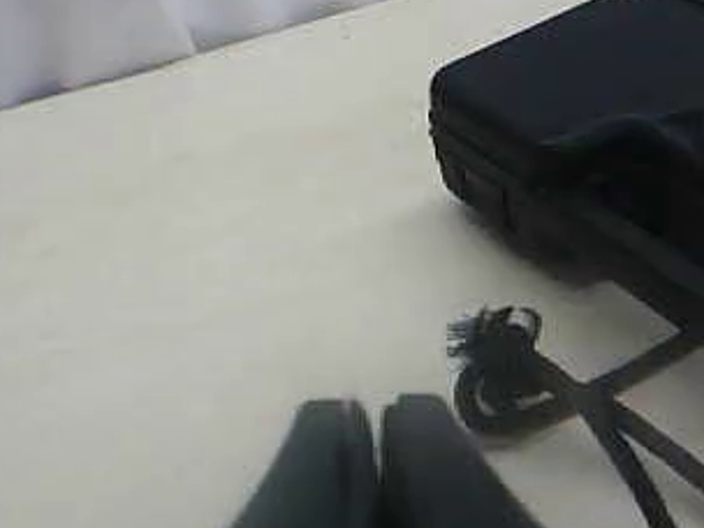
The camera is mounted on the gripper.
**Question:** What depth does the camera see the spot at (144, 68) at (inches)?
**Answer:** 26.7 inches

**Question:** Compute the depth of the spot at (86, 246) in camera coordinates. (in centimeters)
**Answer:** 52.6 centimeters

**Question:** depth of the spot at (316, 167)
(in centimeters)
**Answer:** 54.5 centimeters

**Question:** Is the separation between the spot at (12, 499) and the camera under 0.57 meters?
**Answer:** Yes

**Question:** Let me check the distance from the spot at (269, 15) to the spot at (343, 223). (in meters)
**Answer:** 0.235 meters

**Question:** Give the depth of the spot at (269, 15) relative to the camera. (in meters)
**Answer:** 0.687 meters

